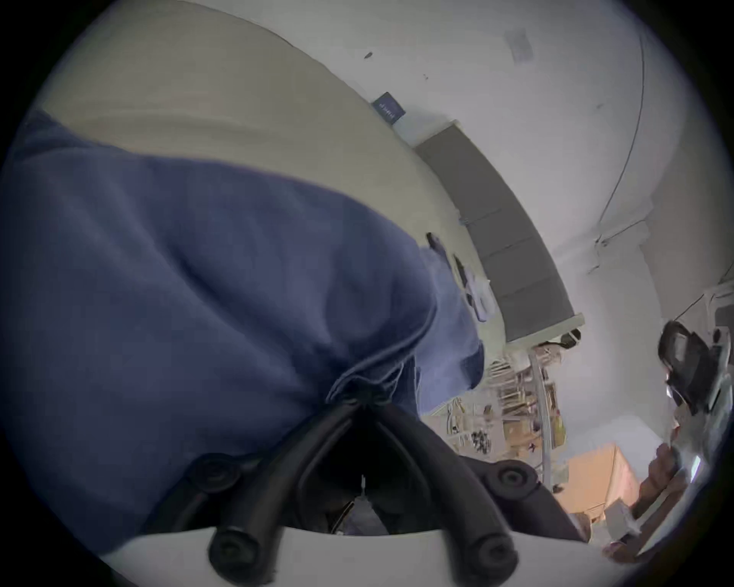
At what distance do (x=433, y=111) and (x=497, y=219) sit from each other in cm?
79.1

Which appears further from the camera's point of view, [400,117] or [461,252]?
[400,117]

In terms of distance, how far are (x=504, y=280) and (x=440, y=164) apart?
62.5 cm

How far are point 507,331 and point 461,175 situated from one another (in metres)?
0.688

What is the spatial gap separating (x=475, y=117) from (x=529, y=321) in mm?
1251

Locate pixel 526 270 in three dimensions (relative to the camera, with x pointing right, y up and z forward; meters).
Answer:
(0.576, 0.086, 0.650)

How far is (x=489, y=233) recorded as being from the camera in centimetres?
73.7

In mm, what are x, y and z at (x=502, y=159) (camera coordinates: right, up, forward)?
(1063, 1069, 1278)

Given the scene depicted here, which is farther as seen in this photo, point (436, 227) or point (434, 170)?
point (434, 170)

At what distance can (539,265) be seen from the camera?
62.4cm

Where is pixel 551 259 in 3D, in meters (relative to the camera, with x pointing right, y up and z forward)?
(0.676, 0.128, 0.606)

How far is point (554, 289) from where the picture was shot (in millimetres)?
587

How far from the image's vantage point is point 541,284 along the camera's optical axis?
615mm

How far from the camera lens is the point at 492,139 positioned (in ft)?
3.630

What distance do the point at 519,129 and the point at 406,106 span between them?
91.3 centimetres

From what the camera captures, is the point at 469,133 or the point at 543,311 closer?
the point at 543,311

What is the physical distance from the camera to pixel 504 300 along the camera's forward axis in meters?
0.683

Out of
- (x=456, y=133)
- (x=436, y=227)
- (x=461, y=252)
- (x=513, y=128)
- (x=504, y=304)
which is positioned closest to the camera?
(x=436, y=227)

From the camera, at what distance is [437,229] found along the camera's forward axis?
1.539 feet

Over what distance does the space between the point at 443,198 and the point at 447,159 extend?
1.129ft

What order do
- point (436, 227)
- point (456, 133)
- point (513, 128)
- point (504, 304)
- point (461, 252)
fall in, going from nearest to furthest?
point (436, 227) < point (461, 252) < point (504, 304) < point (456, 133) < point (513, 128)

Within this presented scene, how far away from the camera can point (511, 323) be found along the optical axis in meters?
0.660

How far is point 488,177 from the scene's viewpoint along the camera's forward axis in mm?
754
